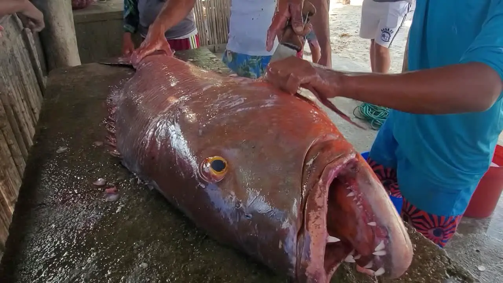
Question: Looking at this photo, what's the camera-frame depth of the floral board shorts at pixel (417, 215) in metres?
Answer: 1.35 m

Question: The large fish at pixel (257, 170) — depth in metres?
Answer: 0.92 m

